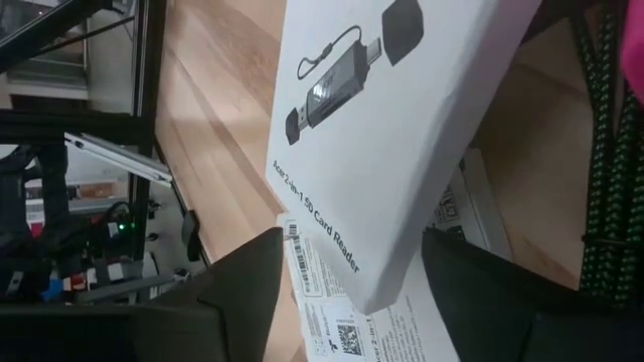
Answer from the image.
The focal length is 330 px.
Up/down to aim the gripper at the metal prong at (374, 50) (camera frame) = Up.
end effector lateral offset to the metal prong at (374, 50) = Right by 0.2 cm.
